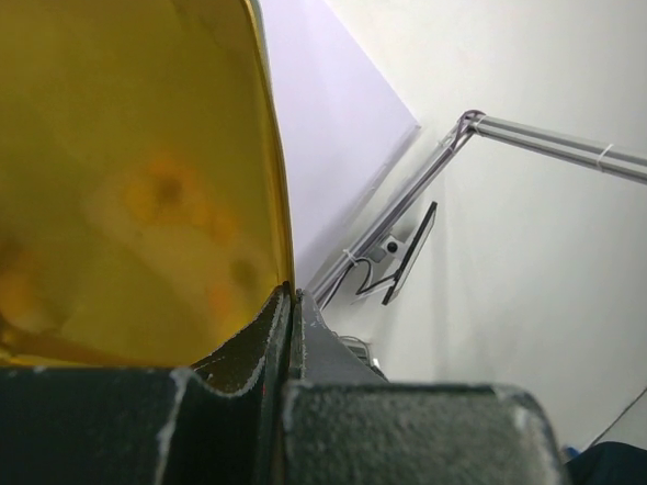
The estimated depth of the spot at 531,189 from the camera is 1.4m.
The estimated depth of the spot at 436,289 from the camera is 1.3m.
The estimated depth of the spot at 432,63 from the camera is 1.0m.
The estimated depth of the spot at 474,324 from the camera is 1.5m.
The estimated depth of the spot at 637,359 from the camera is 2.5m.
